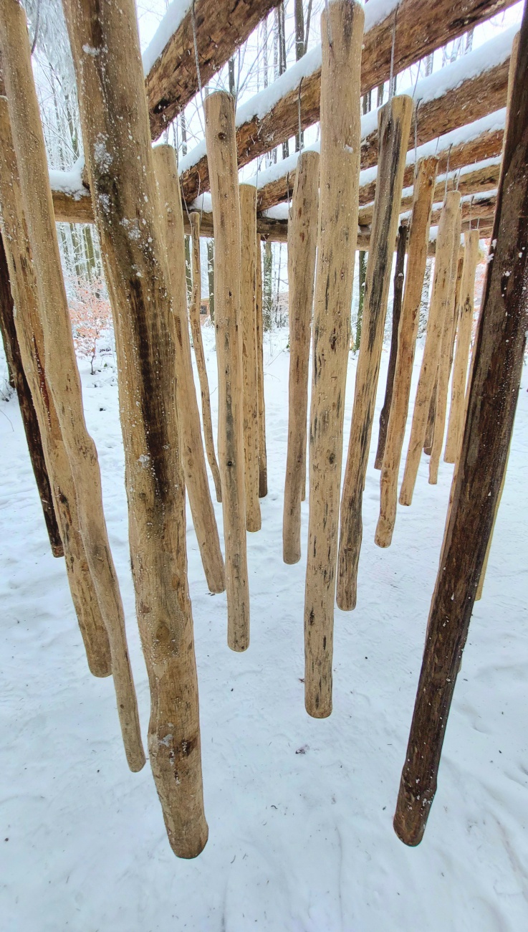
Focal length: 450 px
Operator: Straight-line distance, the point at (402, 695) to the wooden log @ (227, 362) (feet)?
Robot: Roughly 4.0 ft.
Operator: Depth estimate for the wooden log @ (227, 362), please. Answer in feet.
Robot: Roughly 4.7 ft.
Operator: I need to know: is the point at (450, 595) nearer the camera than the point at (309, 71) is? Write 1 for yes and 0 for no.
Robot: 1
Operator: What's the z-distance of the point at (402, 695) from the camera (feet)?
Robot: Roughly 4.7 ft.
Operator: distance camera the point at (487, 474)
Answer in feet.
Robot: Roughly 2.8 ft.
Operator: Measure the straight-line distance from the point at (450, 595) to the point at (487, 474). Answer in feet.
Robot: Roughly 0.9 ft.
